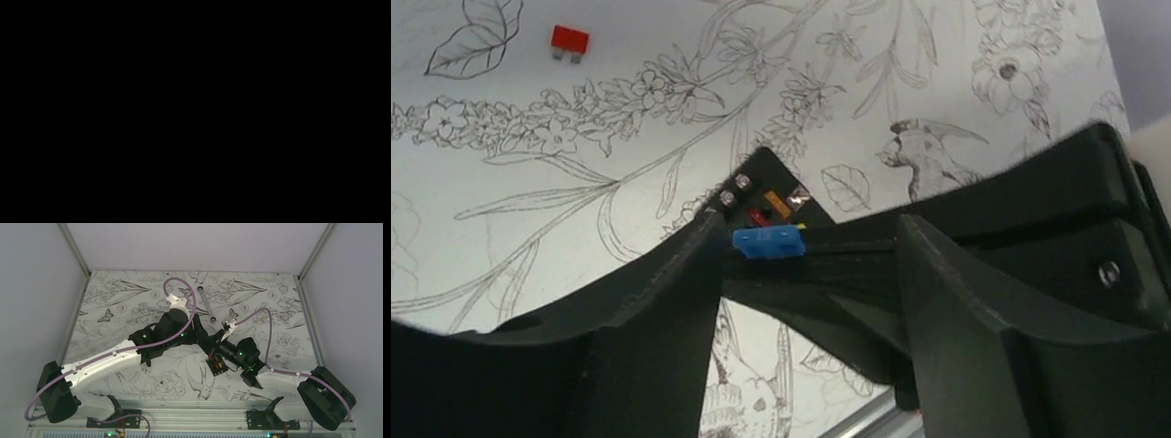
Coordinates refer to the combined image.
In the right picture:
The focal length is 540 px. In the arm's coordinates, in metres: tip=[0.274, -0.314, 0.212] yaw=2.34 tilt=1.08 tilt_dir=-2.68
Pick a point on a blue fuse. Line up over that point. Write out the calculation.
Blue fuse: pixel (767, 242)
Spot straight below the gripper: (779, 223)
Gap right in the picture ≈ -0.003 m
Gap up in the picture ≈ -0.006 m
Picture right, in the arm's axes = (cos(yaw), sin(yaw)) = (cos(2.34), sin(2.34)) = (-0.696, 0.718)
Picture up, in the arm's axes = (-sin(yaw), cos(yaw)) = (-0.718, -0.696)
Move = gap right × picture right + gap up × picture up = -0.003 × (-0.696, 0.718) + (-0.006) × (-0.718, -0.696) = (0.006, 0.002) m
Target = tip + move = (0.274, -0.314) + (0.006, 0.002) = (0.280, -0.312) m
Length of the move = √(0.006² + 0.002²) = 0.006 m
Lined up to begin with (within 0.02 m)? 0.006 < 0.02, so yes
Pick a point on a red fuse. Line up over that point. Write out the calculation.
Red fuse: pixel (572, 39)
Spot straight below the gripper: (779, 223)
Gap right in the picture ≈ -0.043 m
Gap up in the picture ≈ 0.107 m
Picture right, in the arm's axes = (cos(yaw), sin(yaw)) = (cos(2.34), sin(2.34)) = (-0.696, 0.718)
Picture up, in the arm's axes = (-sin(yaw), cos(yaw)) = (-0.718, -0.696)
Move = gap right × picture right + gap up × picture up = -0.043 × (-0.696, 0.718) + 0.107 × (-0.718, -0.696) = (-0.047, -0.105) m
Target = tip + move = (0.274, -0.314) + (-0.047, -0.105) = (0.227, -0.419) m
Length of the move = √((-0.047)² + (-0.105)²) = 0.115 m
Lined up to begin with (within 0.02 m)? 0.115 ≥ 0.02, so no
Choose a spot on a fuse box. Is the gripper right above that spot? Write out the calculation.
Fuse box: pixel (764, 187)
Spot straight below the gripper: (779, 223)
Gap right in the picture ≈ 0.075 m, after correcting for the viewing angle (in raw pixels, the point is left of the landing spot)
Gap up in the picture ≈ 0.024 m
Picture right, in the arm's axes = (cos(yaw), sin(yaw)) = (cos(2.34), sin(2.34)) = (-0.696, 0.718)
Picture up, in the arm's axes = (-sin(yaw), cos(yaw)) = (-0.718, -0.696)
Move = gap right × picture right + gap up × picture up = 0.075 × (-0.696, 0.718) + 0.024 × (-0.718, -0.696) = (-0.069, 0.037) m
Target = tip + move = (0.274, -0.314) + (-0.069, 0.037) = (0.205, -0.277) m
Length of the move = √((-0.069)² + 0.037²) = 0.078 m
Lined up (within 0.02 m)? 0.078 ≥ 0.02, so no
